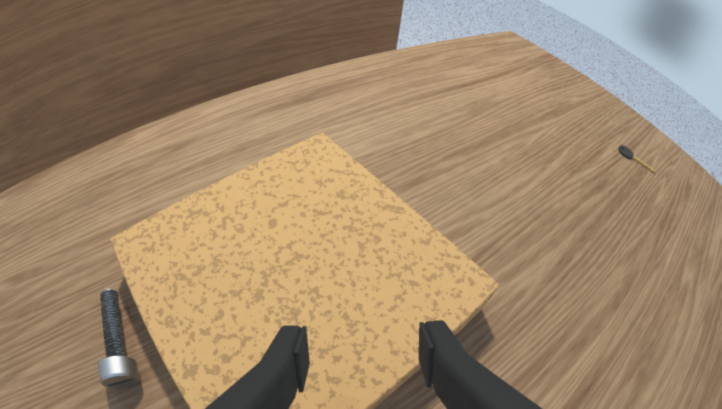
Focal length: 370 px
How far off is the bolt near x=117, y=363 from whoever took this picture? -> 14.9 cm
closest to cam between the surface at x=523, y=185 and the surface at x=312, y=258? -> the surface at x=312, y=258
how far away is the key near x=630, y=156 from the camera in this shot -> 34.2 cm
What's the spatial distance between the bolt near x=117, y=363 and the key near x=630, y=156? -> 48.7 cm
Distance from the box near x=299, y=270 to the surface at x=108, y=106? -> 54.4 cm
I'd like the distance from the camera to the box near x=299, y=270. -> 18.9 cm
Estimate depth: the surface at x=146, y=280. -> 17.3 cm
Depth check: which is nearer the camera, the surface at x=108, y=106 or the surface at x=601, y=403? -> the surface at x=601, y=403
